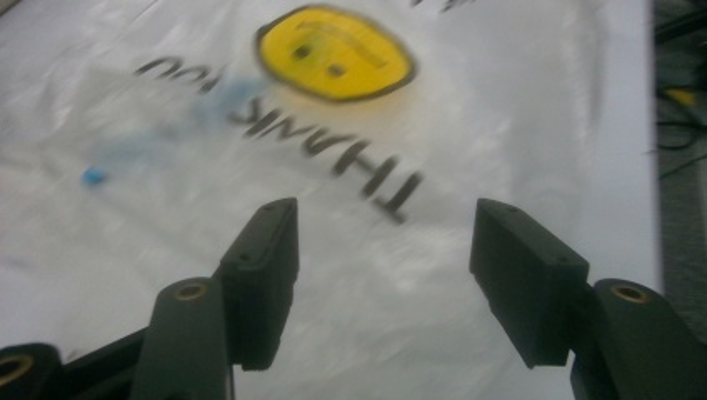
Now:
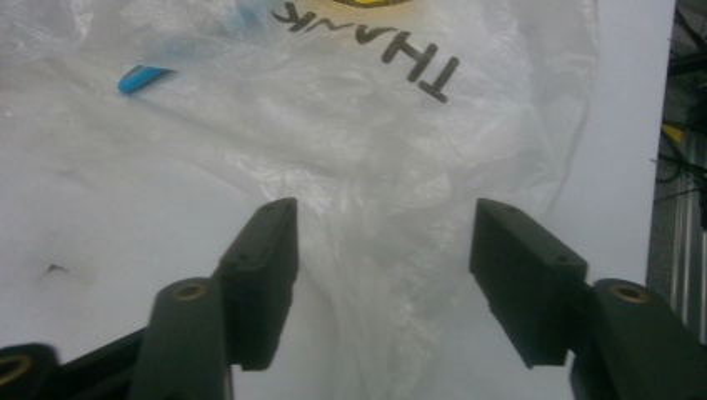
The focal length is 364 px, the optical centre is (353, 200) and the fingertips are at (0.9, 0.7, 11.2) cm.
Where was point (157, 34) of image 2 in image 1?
[115, 134]
